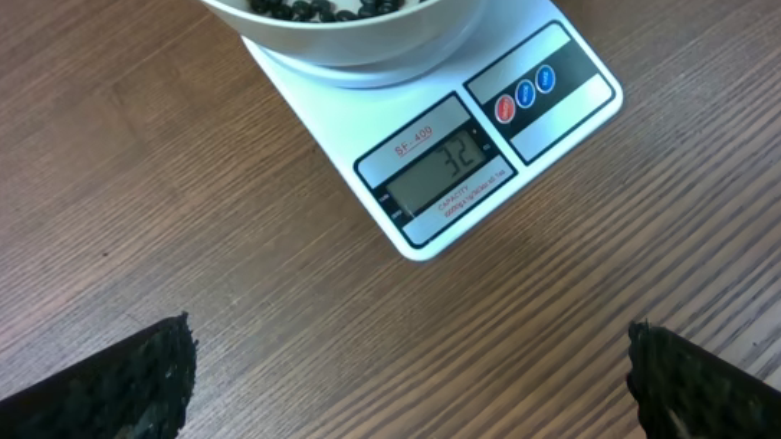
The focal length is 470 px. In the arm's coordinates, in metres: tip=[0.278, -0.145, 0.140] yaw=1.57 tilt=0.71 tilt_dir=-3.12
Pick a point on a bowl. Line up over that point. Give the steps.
Bowl: at (338, 48)
Where the gripper would land: (423, 321)
Gap right in the picture ~ -0.034 m
Gap up in the picture ~ 0.106 m
Picture right, in the arm's axes = (cos(yaw), sin(yaw)) = (cos(1.57), sin(1.57)) = (0.001, 1.000)
Picture up, in the arm's axes = (-sin(yaw), cos(yaw)) = (-1.000, 0.001)
Move = gap right * picture right + gap up * picture up = -0.034 * (0.001, 1.000) + 0.106 * (-1.000, 0.001) = (-0.106, -0.034) m
Goal = tip + move = (0.278, -0.145) + (-0.106, -0.034) = (0.172, -0.179) m
Length of the move = sqrt((-0.106)**2 + (-0.034)**2) = 0.111 m
Lined up already (within 0.02 m)? 0.111 >= 0.02, so no
